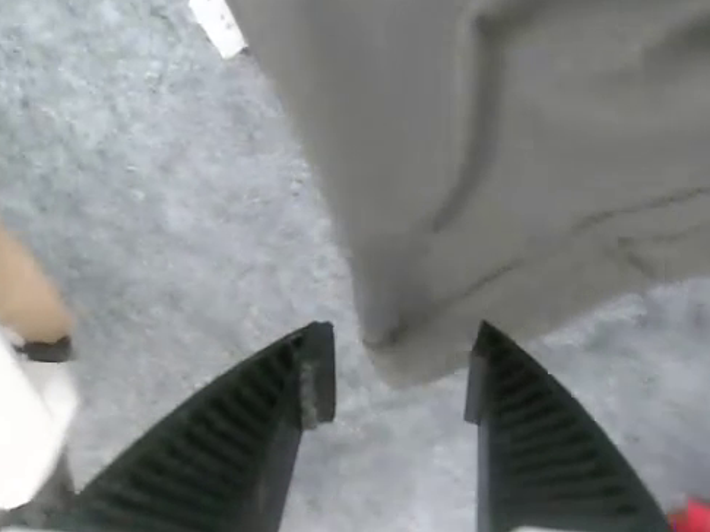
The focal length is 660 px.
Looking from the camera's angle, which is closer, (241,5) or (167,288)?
(241,5)

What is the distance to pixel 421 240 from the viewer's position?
0.506 feet

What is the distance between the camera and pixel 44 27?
146 mm

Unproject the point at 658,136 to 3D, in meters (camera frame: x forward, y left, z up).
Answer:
(0.131, -0.061, 0.026)

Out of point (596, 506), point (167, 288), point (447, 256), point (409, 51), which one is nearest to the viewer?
point (596, 506)

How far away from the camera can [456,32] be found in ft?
0.422

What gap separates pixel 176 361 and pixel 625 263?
12.2 cm

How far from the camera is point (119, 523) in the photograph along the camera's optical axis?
83 millimetres

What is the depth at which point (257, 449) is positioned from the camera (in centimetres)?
9.9

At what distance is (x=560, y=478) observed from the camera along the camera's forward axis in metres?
0.090

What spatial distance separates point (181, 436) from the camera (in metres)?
0.099

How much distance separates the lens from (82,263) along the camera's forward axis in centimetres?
17.8

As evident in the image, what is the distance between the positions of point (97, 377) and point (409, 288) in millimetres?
99

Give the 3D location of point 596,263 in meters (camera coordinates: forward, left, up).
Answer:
(0.149, -0.055, 0.001)

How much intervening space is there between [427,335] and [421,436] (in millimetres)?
33

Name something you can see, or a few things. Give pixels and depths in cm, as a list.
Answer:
- cloth (406, 344): 16.7 cm

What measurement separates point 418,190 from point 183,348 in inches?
3.25

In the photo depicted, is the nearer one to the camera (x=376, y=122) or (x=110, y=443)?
(x=376, y=122)
